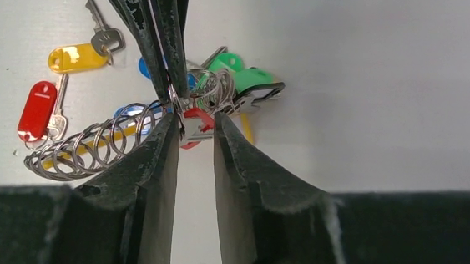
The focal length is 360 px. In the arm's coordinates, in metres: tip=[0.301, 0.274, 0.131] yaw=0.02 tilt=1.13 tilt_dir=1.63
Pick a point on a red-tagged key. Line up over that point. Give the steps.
Red-tagged key: at (37, 112)
Where the gripper would land: (209, 141)
Error right in the picture ≈ -0.134 m
Error up in the picture ≈ 0.023 m
Picture right, in the arm's axes = (cos(yaw), sin(yaw)) = (cos(0.02), sin(0.02)) = (1.000, 0.020)
Picture up, in the arm's axes = (-sin(yaw), cos(yaw)) = (-0.020, 1.000)
Move = error right × picture right + error up × picture up = -0.134 × (1.000, 0.020) + 0.023 × (-0.020, 1.000) = (-0.134, 0.020) m
New position = tip + move = (0.301, 0.274) + (-0.134, 0.020) = (0.167, 0.294) m
Distance to move = √((-0.134)² + 0.020²) = 0.135 m
Lined up before the move (within 0.02 m)? 0.135 ≥ 0.02, so no
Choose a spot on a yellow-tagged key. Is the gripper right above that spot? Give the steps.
Yellow-tagged key: at (72, 58)
Where the gripper would land: (209, 141)
Error right in the picture ≈ -0.110 m
Error up in the picture ≈ 0.065 m
Picture right, in the arm's axes = (cos(yaw), sin(yaw)) = (cos(0.02), sin(0.02)) = (1.000, 0.020)
Picture up, in the arm's axes = (-sin(yaw), cos(yaw)) = (-0.020, 1.000)
Move = error right × picture right + error up × picture up = -0.110 × (1.000, 0.020) + 0.065 × (-0.020, 1.000) = (-0.111, 0.063) m
New position = tip + move = (0.301, 0.274) + (-0.111, 0.063) = (0.190, 0.337) m
Distance to move = √((-0.111)² + 0.063²) = 0.128 m
Lined up (within 0.02 m)? 0.128 ≥ 0.02, so no
